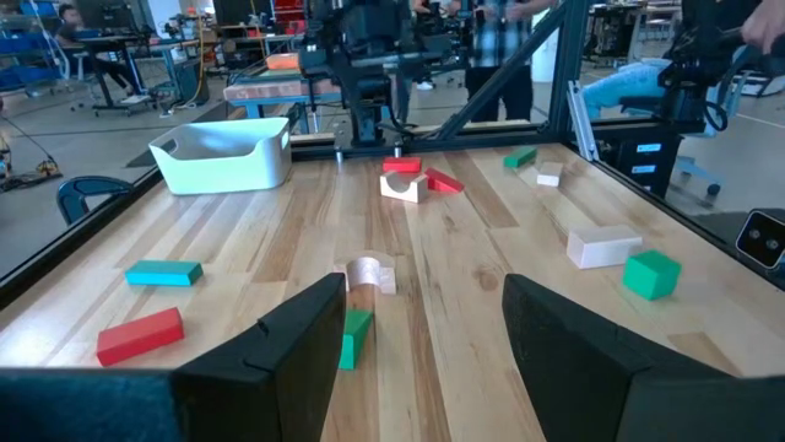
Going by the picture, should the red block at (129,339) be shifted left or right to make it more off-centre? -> Left
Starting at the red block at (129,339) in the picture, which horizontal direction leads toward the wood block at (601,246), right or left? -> Right
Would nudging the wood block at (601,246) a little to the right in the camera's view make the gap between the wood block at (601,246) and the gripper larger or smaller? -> Larger
